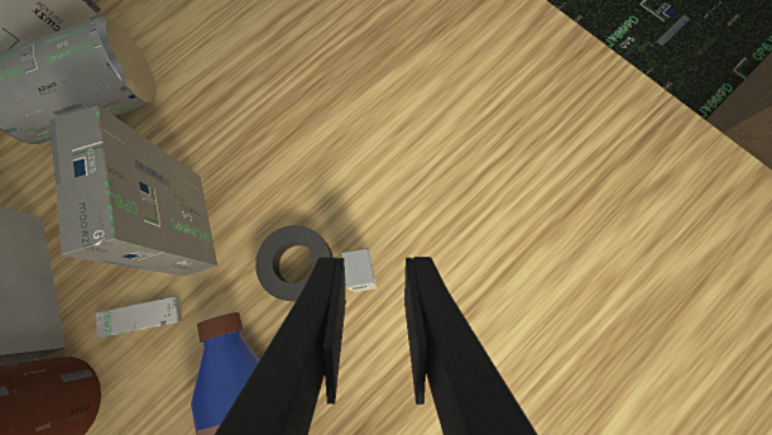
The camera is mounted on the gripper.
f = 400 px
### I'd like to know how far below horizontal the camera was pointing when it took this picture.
approx. 77°

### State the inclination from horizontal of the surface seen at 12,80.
approx. 20°

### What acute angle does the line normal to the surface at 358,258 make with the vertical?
approx. 0°

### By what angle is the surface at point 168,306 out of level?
approx. 1°

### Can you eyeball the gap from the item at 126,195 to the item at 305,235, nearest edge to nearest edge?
approx. 1.5 inches

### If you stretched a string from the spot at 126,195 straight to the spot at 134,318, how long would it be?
approx. 5.3 inches

